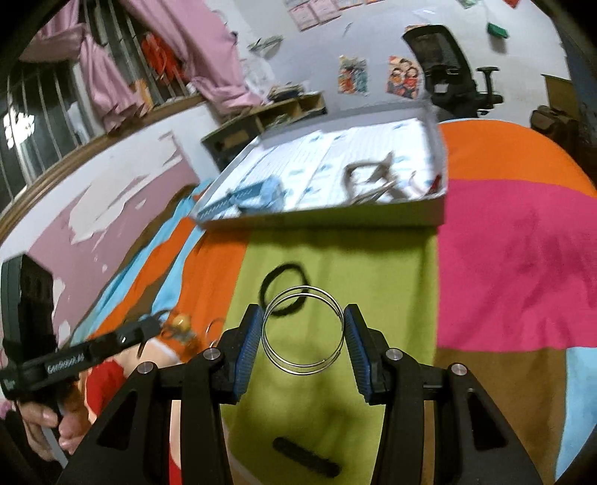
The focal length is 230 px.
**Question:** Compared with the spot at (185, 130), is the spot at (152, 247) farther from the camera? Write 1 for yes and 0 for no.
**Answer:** 0

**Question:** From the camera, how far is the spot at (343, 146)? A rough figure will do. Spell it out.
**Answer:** Thirty-one centimetres

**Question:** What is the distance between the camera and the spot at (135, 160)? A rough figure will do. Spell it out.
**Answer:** Eighty centimetres

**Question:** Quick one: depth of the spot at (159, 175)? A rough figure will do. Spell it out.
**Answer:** Ninety-two centimetres

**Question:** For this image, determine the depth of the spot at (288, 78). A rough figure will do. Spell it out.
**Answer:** One hundred seventy-three centimetres

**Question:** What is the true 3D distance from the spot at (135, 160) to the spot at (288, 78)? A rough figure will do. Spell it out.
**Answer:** One hundred sixty-eight centimetres

